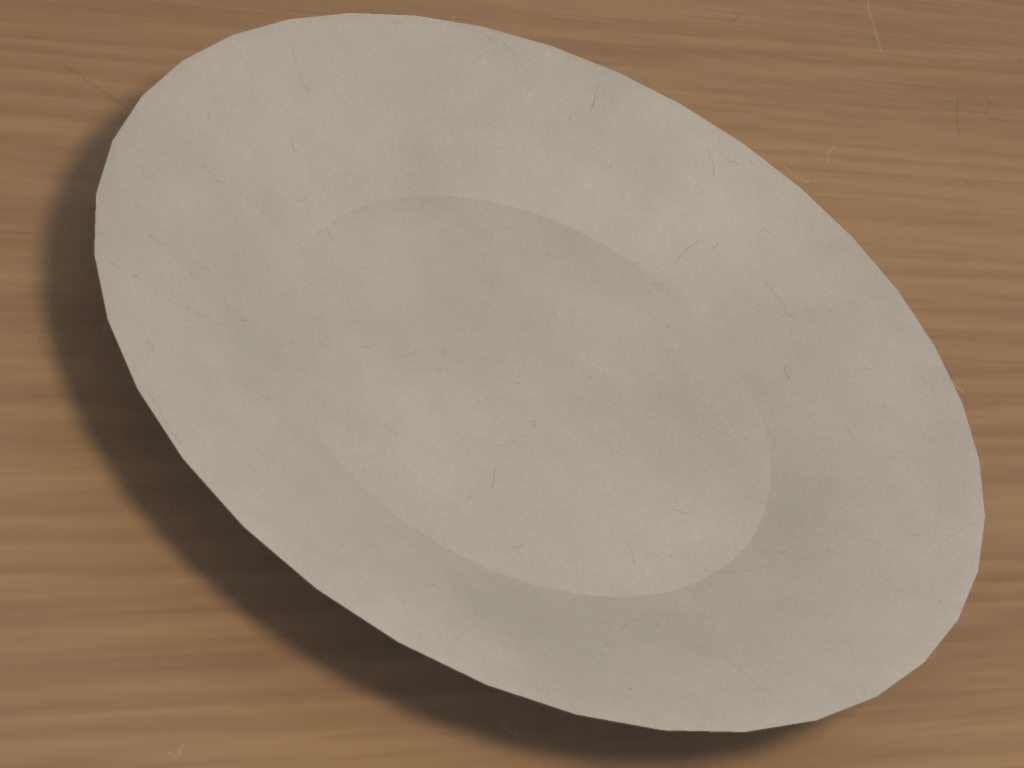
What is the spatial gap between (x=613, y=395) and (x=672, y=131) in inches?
3.02

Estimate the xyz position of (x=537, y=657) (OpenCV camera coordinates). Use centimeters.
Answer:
(0.4, 4.6, 42.3)

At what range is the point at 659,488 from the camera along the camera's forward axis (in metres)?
0.48

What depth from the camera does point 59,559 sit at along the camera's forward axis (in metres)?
0.42

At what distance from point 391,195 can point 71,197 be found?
0.222ft

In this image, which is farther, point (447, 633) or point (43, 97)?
point (43, 97)

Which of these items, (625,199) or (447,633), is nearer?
(447,633)

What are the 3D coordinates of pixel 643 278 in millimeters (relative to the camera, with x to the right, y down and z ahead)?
(28, -22, 525)

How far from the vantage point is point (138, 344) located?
1.415ft

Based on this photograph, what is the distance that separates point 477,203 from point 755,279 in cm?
6.1

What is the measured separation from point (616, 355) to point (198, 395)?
0.10 m

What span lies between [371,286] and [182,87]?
0.05 m

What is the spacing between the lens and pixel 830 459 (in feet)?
1.64

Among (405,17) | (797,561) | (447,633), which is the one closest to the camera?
(447,633)

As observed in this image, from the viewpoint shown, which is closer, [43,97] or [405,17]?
[43,97]

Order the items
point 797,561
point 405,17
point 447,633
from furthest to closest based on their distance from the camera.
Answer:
point 405,17 → point 797,561 → point 447,633

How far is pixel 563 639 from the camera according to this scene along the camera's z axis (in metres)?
0.43

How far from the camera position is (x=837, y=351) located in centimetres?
52.1

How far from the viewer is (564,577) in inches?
17.90

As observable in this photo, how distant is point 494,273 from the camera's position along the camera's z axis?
507 mm

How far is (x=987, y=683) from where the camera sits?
1.599 ft

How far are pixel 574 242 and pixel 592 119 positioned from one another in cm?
3.1

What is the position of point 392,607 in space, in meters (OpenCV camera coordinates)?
(-0.020, 0.037, 0.415)
